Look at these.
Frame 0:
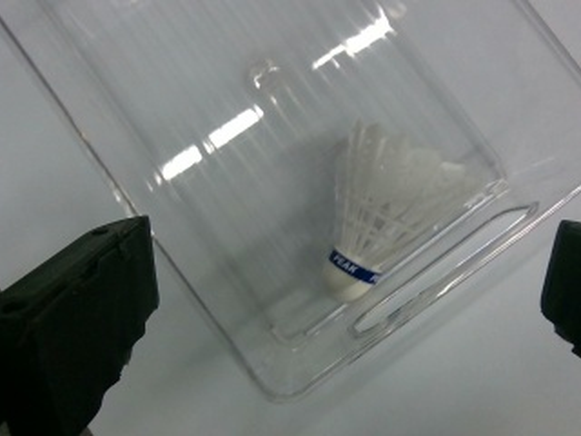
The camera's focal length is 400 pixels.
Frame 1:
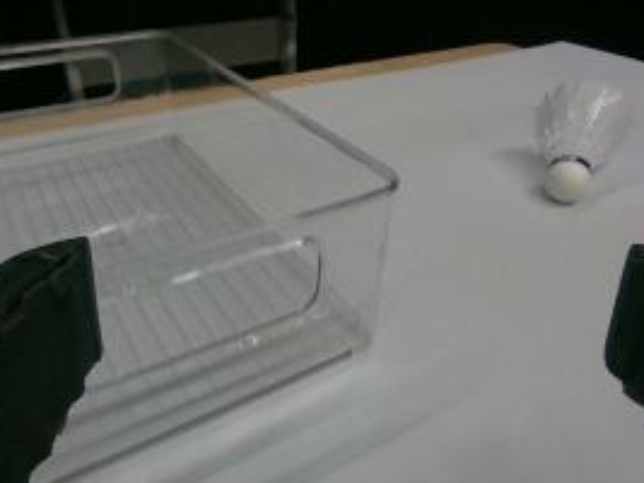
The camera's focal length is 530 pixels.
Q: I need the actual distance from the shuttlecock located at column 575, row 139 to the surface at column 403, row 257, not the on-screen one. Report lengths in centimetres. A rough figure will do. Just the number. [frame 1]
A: 15
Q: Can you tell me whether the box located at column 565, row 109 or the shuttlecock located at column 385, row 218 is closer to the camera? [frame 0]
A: shuttlecock
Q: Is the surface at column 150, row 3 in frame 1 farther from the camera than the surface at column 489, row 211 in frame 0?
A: Yes
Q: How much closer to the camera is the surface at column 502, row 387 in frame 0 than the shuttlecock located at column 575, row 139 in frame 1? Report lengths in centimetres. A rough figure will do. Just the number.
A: 14
